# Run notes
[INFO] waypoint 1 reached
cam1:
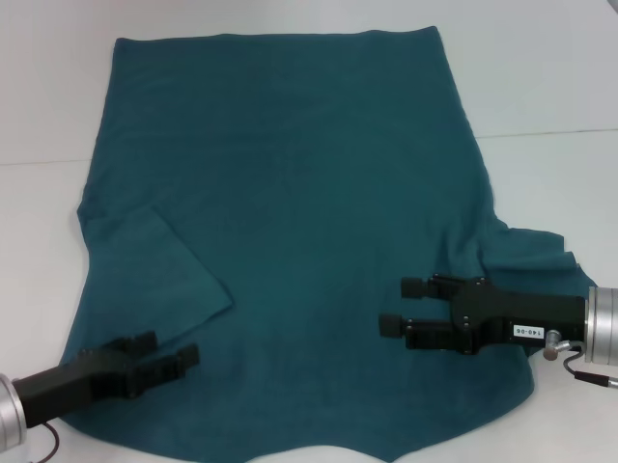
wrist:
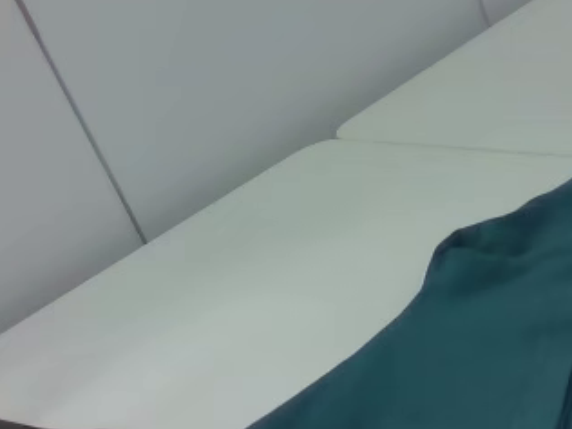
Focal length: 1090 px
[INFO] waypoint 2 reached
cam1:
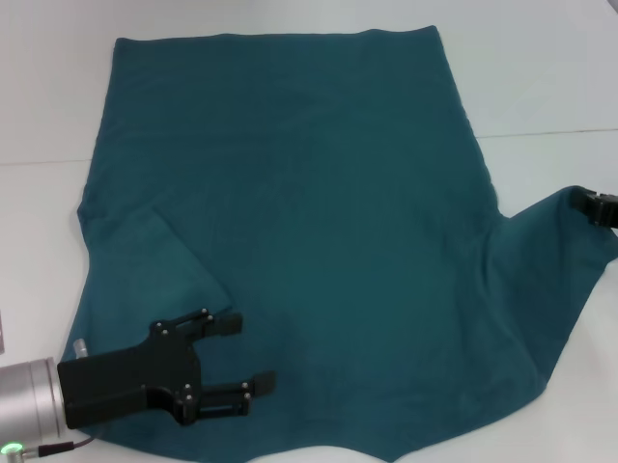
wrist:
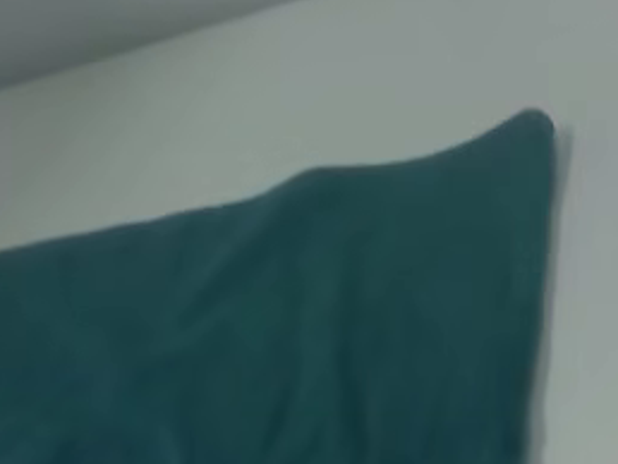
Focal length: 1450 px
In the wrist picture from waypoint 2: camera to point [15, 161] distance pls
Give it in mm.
842
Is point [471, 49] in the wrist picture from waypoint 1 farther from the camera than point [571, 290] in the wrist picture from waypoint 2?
Yep.
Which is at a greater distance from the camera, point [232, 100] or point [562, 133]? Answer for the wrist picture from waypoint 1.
point [232, 100]
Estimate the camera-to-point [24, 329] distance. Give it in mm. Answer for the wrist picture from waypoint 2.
620
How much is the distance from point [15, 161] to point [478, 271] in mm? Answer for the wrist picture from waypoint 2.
394
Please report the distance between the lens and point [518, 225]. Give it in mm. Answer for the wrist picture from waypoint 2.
550
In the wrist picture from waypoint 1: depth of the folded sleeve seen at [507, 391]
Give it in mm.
463
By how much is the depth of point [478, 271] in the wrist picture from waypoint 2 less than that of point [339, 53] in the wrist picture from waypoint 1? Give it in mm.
448
